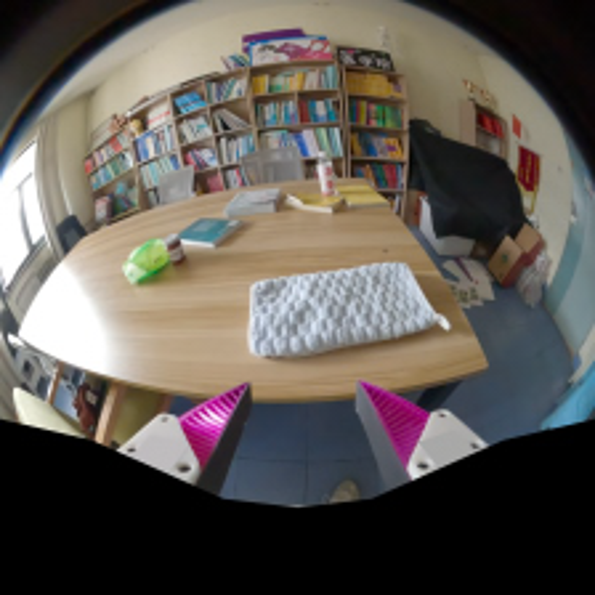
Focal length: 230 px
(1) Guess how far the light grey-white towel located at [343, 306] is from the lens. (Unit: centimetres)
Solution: 41.9 cm
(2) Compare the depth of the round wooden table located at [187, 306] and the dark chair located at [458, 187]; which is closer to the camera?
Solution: The round wooden table
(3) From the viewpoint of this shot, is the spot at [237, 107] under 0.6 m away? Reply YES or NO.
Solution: NO
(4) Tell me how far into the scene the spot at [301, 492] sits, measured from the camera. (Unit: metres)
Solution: 0.695 m
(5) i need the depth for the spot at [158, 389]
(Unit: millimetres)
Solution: 361 mm
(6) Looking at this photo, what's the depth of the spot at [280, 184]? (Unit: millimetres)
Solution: 1192 mm
